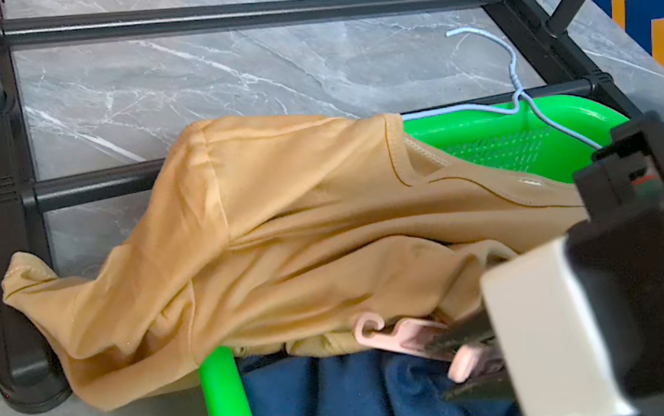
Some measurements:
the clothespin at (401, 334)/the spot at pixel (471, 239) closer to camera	The clothespin at (401, 334).
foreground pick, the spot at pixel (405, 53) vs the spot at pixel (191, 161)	The spot at pixel (191, 161).
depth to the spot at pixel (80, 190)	13 inches.
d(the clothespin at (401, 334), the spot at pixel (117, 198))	10 inches.
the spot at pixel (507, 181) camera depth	11 inches.
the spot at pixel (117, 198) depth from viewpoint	15 inches.
